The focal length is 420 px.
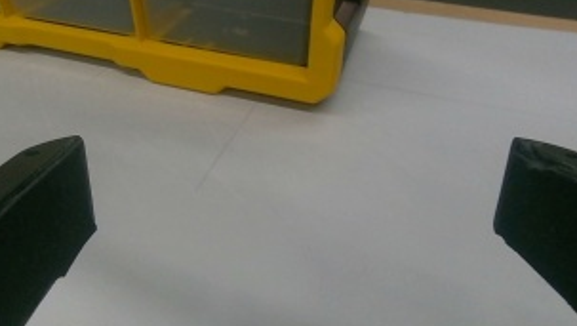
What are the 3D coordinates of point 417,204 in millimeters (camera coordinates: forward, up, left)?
(207, -20, -62)

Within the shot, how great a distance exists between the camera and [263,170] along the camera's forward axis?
22.0cm

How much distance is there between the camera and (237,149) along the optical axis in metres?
0.23

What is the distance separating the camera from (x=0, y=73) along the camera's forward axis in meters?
0.28

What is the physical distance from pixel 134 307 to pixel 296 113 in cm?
14.8

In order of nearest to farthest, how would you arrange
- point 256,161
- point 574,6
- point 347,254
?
point 347,254, point 256,161, point 574,6

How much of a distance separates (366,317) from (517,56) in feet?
0.87

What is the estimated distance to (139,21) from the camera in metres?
0.26

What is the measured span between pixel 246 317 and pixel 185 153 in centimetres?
10.1

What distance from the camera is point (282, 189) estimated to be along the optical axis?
21.0 cm

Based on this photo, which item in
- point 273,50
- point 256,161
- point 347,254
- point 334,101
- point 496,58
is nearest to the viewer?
point 347,254

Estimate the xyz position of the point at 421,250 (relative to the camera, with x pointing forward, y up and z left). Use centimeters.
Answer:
(18.7, -3.8, -5.8)

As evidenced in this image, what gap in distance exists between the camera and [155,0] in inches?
9.95

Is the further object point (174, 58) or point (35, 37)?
point (35, 37)

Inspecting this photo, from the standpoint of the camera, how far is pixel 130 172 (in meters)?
0.21

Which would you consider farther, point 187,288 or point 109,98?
point 109,98

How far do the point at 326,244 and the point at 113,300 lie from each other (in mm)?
91

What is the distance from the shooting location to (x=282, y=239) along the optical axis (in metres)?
0.19

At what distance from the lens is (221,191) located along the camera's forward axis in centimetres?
20.7

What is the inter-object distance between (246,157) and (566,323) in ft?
0.51

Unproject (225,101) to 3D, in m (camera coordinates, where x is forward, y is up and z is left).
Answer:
(0.266, 0.040, 0.041)

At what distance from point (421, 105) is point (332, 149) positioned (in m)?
0.08

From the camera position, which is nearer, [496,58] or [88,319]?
[88,319]
